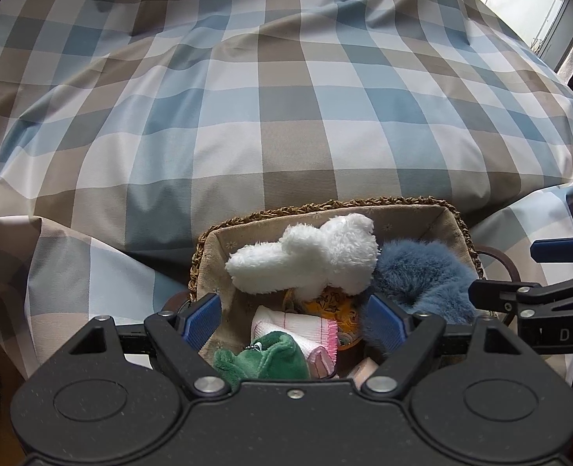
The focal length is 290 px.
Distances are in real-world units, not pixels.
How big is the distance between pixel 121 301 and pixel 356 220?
7.42 inches

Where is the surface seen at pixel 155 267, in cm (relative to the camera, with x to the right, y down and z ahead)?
(-11.5, 3.1, 23.7)

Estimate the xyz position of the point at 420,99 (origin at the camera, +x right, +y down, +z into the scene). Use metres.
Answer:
(0.164, -0.165, 0.308)

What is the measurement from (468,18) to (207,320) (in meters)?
0.769

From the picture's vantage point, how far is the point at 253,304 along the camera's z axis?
235 millimetres

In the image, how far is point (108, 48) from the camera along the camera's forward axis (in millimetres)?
364

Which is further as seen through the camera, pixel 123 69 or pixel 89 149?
pixel 123 69

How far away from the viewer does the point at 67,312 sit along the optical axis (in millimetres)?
160

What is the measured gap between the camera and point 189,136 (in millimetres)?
259

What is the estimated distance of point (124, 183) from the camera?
0.767 feet

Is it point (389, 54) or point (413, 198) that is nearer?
point (413, 198)

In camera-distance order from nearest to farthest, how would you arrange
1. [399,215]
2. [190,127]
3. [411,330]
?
[411,330]
[399,215]
[190,127]

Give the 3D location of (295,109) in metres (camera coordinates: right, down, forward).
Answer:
(0.009, -0.127, 0.282)

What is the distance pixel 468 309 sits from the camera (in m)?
0.169

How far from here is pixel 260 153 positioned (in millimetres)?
254

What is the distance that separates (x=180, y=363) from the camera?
0.067 m

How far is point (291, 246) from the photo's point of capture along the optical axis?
0.195 meters

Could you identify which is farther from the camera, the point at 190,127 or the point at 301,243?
the point at 190,127

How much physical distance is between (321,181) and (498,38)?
604 millimetres

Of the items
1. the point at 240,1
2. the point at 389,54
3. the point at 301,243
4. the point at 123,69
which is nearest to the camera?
the point at 301,243

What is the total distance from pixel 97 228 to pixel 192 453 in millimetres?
241

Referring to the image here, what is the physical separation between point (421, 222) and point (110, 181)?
29.0 centimetres
